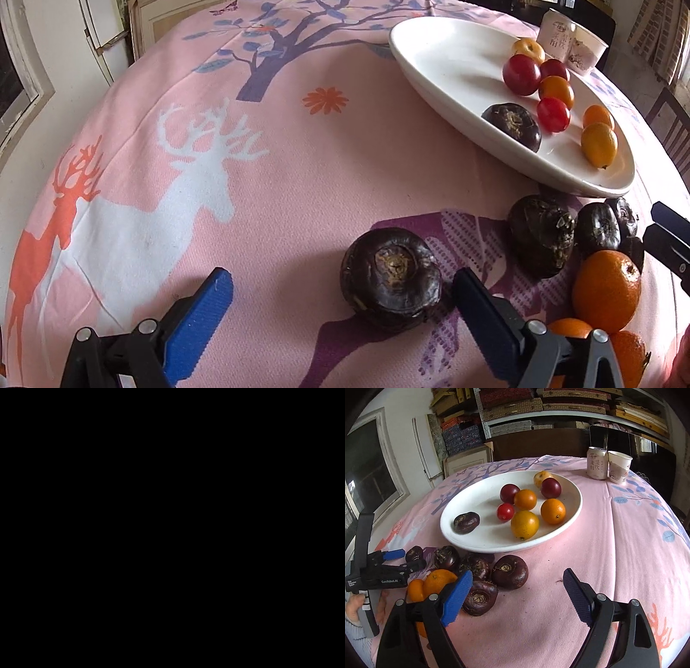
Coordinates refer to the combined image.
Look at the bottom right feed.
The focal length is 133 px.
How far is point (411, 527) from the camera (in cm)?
28.8
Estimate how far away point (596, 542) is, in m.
0.161
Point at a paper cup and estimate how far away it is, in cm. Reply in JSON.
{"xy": [619, 468], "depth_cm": 23.6}
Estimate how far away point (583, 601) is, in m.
0.069
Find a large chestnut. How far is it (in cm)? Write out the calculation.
Pixel: (509, 571)
Edges: (504, 589), (516, 555)
Span in pixels = sqrt((516 - 504)^2 + (589 - 555)^2) = 36 px
Physical span: about 4.0 cm
Depth = focal length * physical span / span in pixels = 133 * 4.0 / 36 = 14.8 cm
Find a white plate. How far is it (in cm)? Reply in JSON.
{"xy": [479, 496], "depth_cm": 29.8}
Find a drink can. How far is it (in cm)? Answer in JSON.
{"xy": [597, 463], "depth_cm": 27.2}
